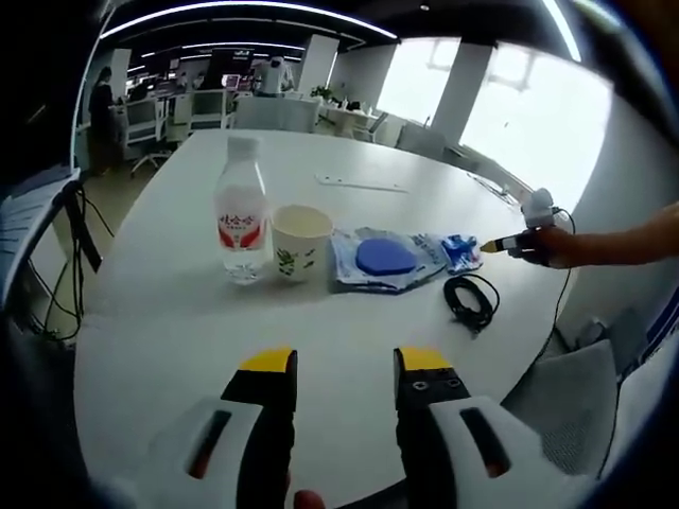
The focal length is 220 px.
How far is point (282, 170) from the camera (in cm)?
54.9
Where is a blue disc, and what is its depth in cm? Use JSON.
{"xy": [385, 258], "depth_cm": 35.1}
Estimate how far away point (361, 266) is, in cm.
32.7
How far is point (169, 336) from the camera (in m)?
0.17
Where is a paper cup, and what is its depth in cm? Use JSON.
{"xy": [300, 242], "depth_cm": 23.5}
